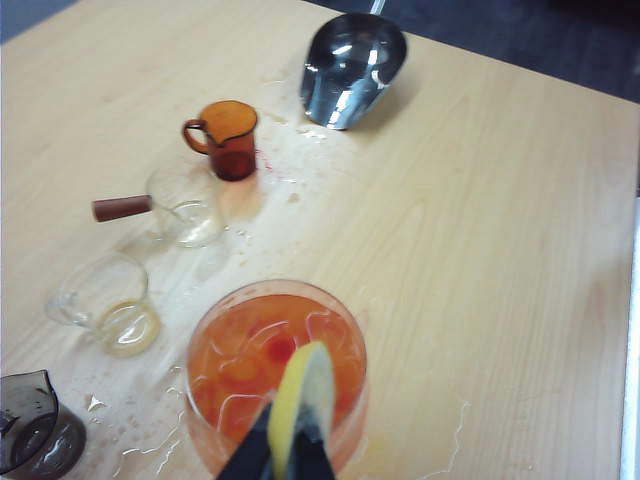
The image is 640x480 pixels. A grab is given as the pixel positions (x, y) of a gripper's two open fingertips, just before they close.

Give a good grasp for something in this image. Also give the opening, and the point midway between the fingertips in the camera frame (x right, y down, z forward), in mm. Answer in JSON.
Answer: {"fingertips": [[176, 145], [265, 137]], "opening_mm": 90, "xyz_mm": [-111, -104, 473]}

